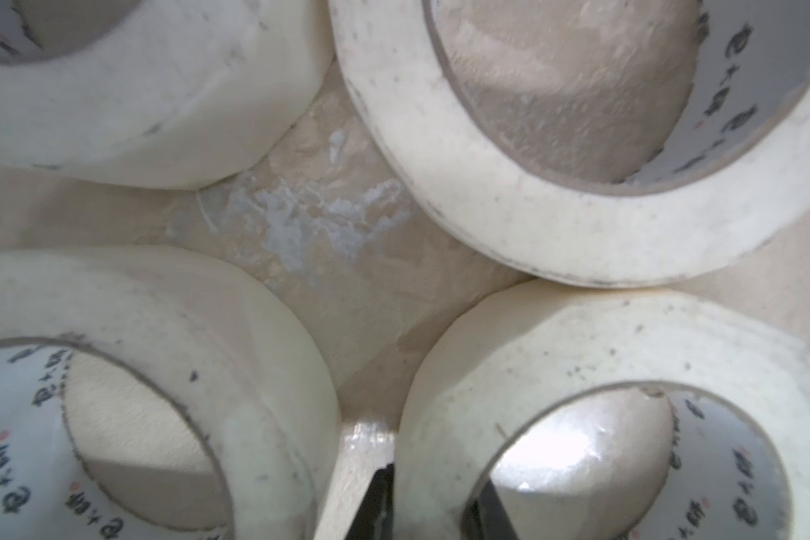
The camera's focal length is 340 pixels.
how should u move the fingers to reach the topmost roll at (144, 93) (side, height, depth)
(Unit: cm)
5.5 cm to the left, 9.1 cm up and 1.1 cm forward in the gripper frame.
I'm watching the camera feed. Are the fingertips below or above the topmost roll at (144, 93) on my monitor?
In the image, the fingertips are below the topmost roll at (144, 93).
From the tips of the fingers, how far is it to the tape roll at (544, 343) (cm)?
5.2 cm away.
